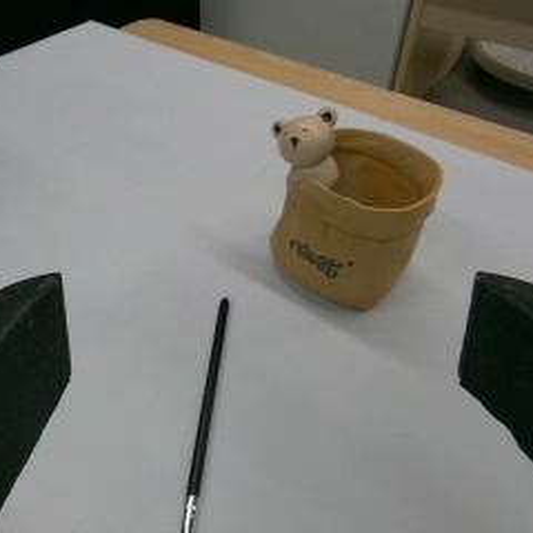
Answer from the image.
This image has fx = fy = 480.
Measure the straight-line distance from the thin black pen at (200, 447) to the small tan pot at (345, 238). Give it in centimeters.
Estimated: 12 centimeters.

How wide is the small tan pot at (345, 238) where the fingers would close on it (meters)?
The small tan pot at (345, 238): about 0.07 meters.

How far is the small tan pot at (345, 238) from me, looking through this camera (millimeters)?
Roughly 246 millimeters.

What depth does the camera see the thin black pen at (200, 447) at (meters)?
About 0.23 meters.

